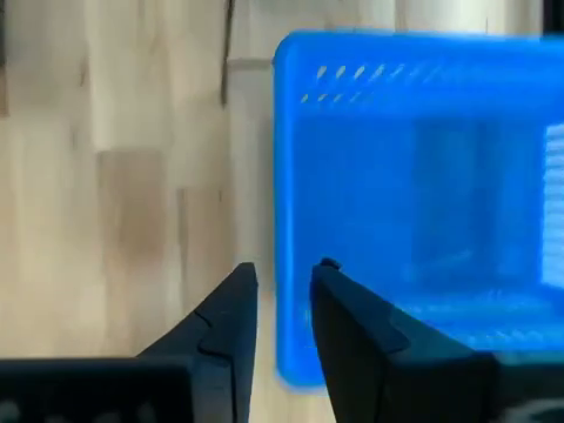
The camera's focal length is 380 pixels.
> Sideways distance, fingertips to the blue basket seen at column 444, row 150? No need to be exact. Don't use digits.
right by eleven centimetres
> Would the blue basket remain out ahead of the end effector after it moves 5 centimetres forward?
yes
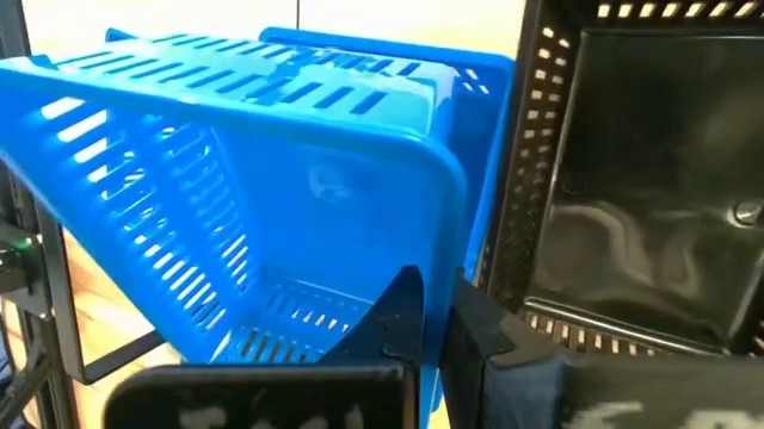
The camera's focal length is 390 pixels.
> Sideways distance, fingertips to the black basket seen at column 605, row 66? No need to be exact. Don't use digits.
right by eleven centimetres
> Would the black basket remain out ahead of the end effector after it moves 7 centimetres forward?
yes
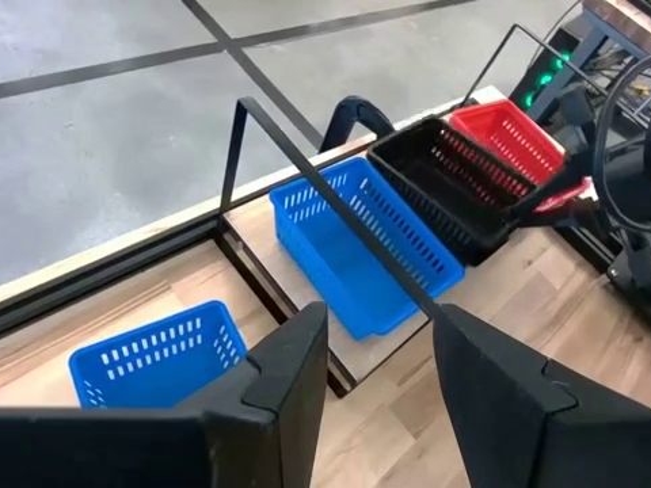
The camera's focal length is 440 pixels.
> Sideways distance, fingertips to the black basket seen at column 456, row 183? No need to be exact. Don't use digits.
right by eleven centimetres
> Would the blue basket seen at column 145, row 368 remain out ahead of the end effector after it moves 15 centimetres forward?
yes
